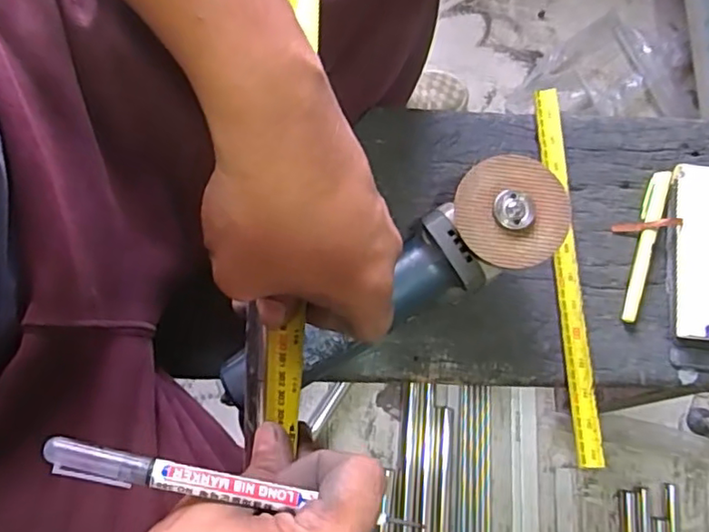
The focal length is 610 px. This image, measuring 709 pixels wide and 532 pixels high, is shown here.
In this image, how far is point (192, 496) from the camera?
263mm

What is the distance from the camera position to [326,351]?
46.8 centimetres

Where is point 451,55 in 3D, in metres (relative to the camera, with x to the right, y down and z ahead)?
(0.158, -0.345, 1.020)

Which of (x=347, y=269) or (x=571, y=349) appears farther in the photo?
(x=571, y=349)

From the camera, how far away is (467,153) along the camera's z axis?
0.57 meters

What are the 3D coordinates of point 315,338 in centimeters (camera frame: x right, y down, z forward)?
(-3.0, 5.5, 46.6)

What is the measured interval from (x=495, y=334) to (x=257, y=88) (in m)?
0.37

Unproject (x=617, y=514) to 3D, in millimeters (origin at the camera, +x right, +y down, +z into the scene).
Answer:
(374, 354, 902)

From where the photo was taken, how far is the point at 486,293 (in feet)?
1.78

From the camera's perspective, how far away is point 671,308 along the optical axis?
55.0cm

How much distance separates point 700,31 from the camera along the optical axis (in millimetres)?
887

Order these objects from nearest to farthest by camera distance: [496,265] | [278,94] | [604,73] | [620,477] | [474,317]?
[278,94], [496,265], [474,317], [620,477], [604,73]

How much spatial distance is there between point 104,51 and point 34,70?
4.3 cm

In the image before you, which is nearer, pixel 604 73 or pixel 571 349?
pixel 571 349

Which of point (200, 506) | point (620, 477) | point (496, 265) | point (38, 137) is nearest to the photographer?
point (200, 506)

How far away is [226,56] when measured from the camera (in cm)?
22.8

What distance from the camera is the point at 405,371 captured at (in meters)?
0.53

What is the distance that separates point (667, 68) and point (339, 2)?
2.614ft

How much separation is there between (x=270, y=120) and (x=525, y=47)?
889mm

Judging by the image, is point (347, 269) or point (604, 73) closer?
point (347, 269)

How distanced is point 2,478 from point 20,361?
62mm

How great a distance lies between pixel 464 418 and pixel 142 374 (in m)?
0.61

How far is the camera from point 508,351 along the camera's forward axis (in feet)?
1.76
